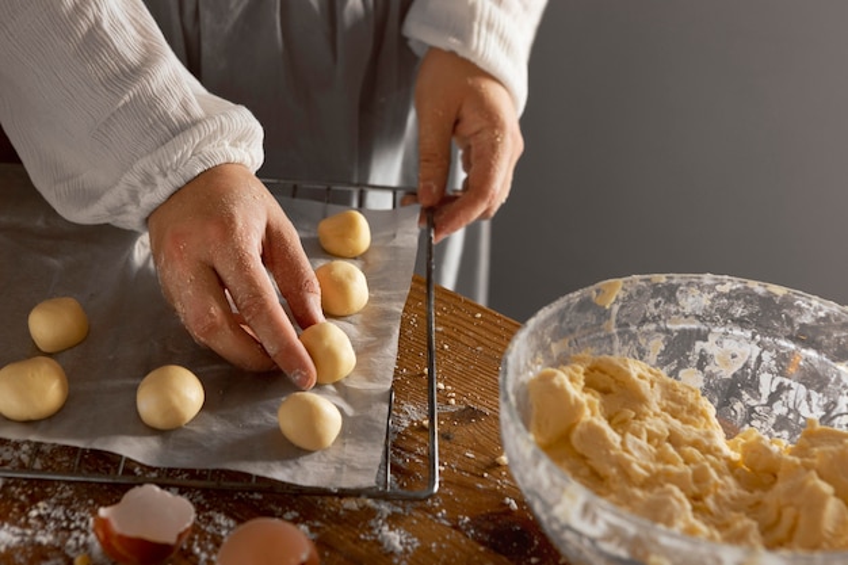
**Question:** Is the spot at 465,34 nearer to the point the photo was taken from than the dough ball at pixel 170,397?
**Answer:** no

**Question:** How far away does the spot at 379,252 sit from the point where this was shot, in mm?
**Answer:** About 1000 mm.

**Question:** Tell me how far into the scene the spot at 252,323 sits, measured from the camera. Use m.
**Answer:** It's roughly 0.847 m from the lens.

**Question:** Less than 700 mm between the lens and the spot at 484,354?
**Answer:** no

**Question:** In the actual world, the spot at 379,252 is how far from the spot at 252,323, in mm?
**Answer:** About 173 mm apart.

